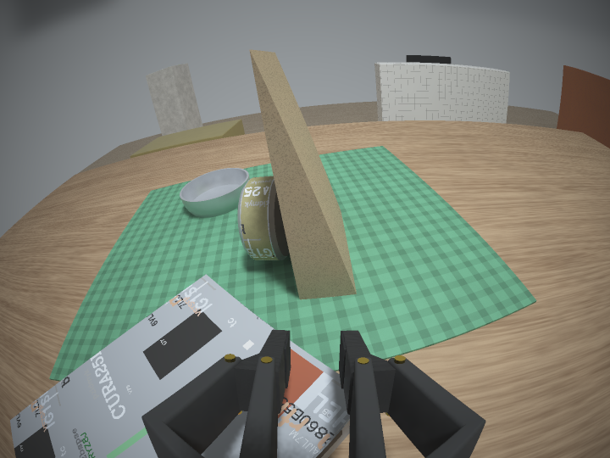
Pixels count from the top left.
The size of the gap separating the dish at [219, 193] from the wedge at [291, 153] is 9.5 centimetres.
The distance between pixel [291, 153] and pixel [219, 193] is 30.1 centimetres.
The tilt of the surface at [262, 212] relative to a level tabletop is 50°.
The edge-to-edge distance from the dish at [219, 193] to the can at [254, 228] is 7.9 centimetres.
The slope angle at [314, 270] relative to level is 90°.
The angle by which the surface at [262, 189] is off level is 18°.
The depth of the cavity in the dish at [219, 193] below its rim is 2.7 centimetres.
